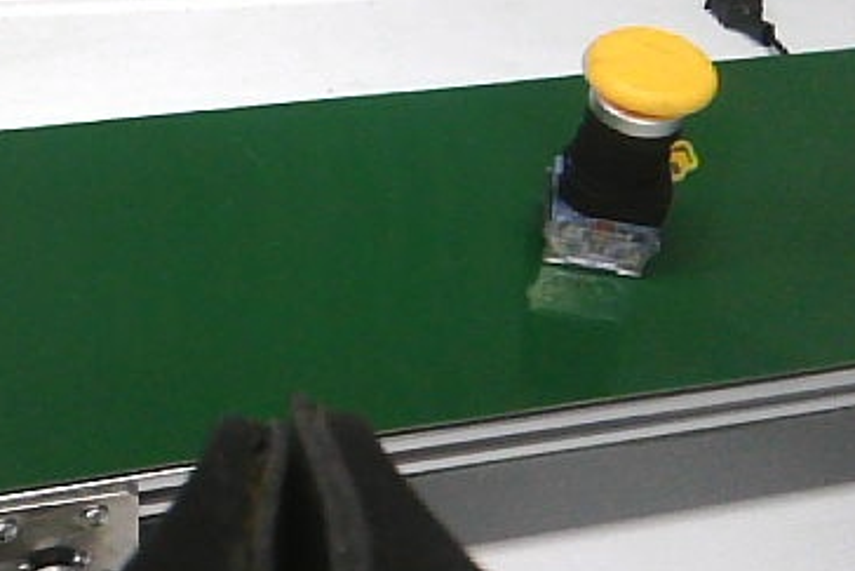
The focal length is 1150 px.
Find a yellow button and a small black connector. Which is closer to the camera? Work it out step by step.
Yellow button: pixel (651, 74), depth ≈ 34.4 cm
Small black connector: pixel (731, 3), depth ≈ 61.1 cm
Comparison: 34.4 < 61.1
Answer: yellow button
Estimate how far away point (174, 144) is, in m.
0.416
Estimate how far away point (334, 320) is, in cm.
36.3
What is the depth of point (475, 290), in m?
0.376
